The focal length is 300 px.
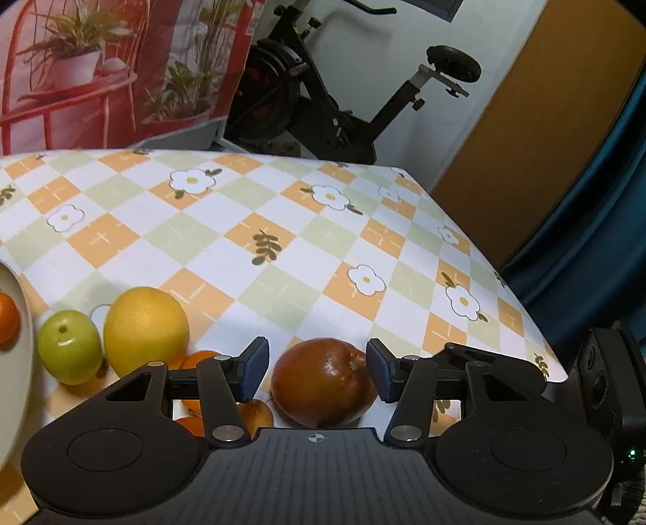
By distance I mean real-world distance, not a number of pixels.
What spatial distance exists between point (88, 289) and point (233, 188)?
206 millimetres

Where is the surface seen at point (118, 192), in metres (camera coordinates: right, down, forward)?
(-0.216, -0.088, 0.270)

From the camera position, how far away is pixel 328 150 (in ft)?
3.85

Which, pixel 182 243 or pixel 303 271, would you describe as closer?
pixel 182 243

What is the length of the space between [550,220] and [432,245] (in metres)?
0.54

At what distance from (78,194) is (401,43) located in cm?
134.7

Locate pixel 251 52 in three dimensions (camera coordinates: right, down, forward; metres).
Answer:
(-0.273, -0.932, 1.005)

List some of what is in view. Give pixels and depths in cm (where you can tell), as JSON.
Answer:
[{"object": "small green apple", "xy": [68, 347], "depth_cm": 12.7}, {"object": "big red-brown apple", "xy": [323, 382], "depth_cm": 15.5}, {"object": "large yellow citrus", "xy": [145, 329], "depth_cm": 14.7}, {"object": "bench", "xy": [282, 225], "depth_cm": 32.4}, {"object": "orange fruit", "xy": [8, 318]}]

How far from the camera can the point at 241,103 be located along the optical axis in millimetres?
1169

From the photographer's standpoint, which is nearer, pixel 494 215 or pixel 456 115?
pixel 494 215

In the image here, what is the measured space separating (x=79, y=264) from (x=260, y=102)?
118.3 centimetres

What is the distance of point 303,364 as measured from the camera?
0.16m

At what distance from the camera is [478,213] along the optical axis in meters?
0.75

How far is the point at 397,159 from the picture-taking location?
133.9 centimetres

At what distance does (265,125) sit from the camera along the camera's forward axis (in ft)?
3.97

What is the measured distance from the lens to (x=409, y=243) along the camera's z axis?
39.1 centimetres

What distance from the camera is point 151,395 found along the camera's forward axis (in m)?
0.07

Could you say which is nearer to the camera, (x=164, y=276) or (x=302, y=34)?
(x=164, y=276)
